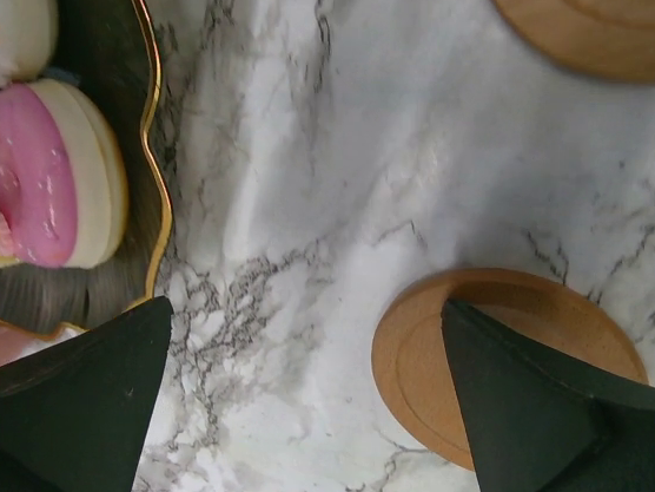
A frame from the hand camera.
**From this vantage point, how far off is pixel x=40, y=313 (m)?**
That's 0.216 m.

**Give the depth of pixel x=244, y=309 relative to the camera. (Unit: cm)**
20.5 cm, roughly.

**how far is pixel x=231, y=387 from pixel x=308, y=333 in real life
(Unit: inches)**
approx 2.7 in

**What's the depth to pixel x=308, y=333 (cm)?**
It's about 19.5 cm away.

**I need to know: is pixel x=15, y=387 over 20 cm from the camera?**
no

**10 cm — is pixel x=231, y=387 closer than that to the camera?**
no

